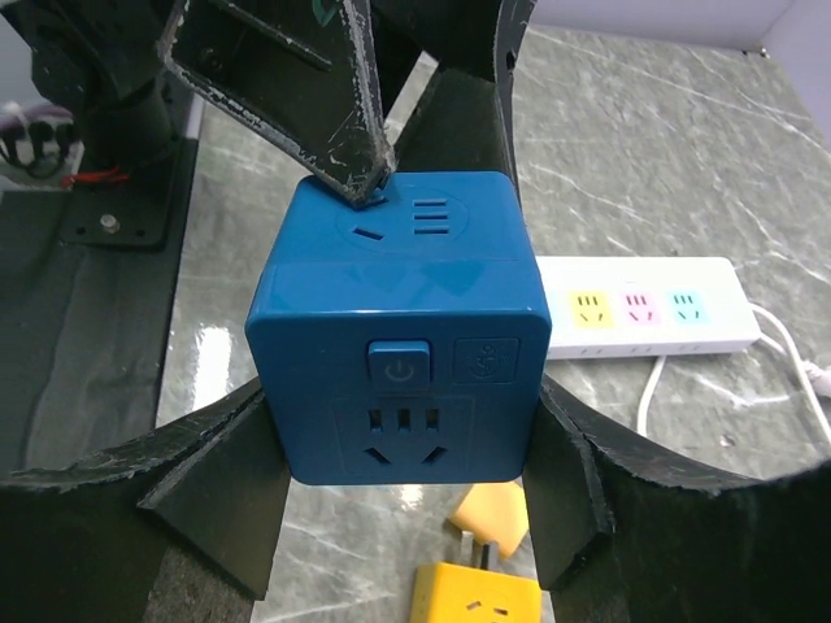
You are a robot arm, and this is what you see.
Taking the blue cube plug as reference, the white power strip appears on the right side in the photo.
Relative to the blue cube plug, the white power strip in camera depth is farther.
